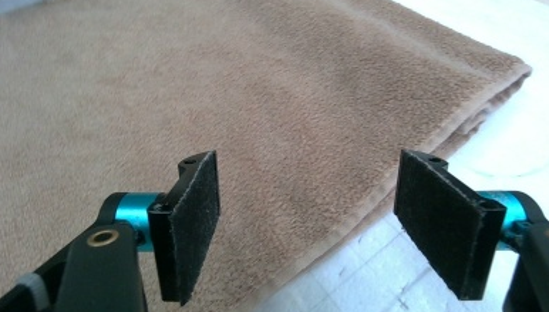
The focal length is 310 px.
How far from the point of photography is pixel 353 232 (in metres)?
0.156

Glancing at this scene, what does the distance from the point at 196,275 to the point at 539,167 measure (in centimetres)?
19.6

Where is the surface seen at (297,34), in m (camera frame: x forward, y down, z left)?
(0.243, -0.095, -0.018)

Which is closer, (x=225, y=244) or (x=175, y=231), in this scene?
(x=175, y=231)

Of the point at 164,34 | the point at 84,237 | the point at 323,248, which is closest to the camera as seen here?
the point at 84,237

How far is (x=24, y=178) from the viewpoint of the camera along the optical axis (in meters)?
0.182

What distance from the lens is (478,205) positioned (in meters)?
0.068

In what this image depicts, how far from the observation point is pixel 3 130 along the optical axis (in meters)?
0.206

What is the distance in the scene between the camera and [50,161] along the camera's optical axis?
0.188 meters

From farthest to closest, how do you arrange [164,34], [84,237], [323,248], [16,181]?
[164,34], [16,181], [323,248], [84,237]

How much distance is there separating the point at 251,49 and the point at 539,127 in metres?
0.202

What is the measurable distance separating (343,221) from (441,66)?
0.124m

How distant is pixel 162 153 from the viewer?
18.8cm

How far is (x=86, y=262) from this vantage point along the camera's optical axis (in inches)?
2.25

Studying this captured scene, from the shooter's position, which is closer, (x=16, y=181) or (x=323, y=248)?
(x=323, y=248)

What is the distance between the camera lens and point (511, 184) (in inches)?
6.61

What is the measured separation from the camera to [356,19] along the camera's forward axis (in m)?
0.239

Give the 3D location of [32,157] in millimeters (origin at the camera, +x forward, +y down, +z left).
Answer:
(191, 1, 150)

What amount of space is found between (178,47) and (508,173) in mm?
245

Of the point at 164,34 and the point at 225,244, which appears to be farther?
the point at 164,34

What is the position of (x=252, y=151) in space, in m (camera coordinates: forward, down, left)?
(0.180, -0.002, 0.013)

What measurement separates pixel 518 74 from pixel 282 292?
0.187m

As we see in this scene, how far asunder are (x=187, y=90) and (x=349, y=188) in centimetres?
13.3
